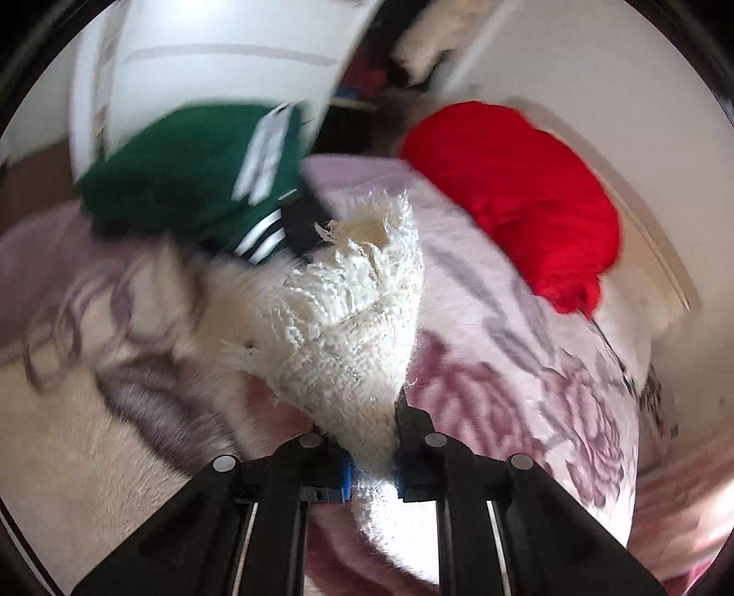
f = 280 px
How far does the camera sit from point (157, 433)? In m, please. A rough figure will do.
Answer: Around 0.16 meters.
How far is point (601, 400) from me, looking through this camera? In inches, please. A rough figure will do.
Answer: Around 22 inches.
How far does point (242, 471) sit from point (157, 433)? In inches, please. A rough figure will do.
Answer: Around 7 inches.
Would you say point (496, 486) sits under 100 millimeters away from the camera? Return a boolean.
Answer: True
